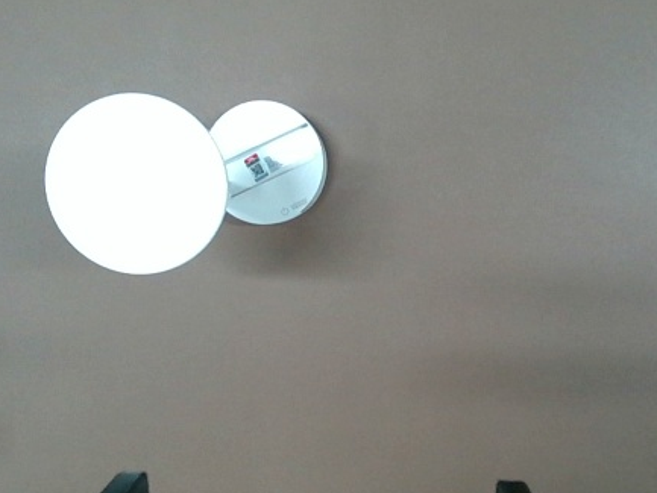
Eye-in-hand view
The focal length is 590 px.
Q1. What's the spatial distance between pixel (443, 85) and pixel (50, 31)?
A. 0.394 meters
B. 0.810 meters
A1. A

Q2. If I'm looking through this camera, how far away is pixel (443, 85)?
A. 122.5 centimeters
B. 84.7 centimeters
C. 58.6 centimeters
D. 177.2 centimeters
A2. C

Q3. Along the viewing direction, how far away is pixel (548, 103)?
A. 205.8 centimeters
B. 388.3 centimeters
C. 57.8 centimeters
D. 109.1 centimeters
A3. C

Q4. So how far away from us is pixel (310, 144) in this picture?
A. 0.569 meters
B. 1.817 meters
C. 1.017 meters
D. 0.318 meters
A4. A

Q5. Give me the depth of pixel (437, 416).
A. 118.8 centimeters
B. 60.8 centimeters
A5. B

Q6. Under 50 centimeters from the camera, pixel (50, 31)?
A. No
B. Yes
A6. A

